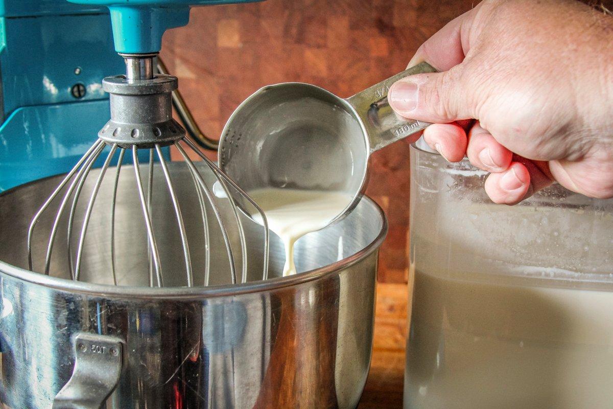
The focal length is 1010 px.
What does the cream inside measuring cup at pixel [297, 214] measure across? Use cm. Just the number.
5.1
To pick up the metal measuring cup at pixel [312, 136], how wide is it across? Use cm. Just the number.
7.5
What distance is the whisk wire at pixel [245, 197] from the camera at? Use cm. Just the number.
49.5
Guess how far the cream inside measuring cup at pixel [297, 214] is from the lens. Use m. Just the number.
0.529
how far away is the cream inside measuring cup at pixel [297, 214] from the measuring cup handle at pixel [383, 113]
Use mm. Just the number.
72
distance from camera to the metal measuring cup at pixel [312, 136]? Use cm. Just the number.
54.0
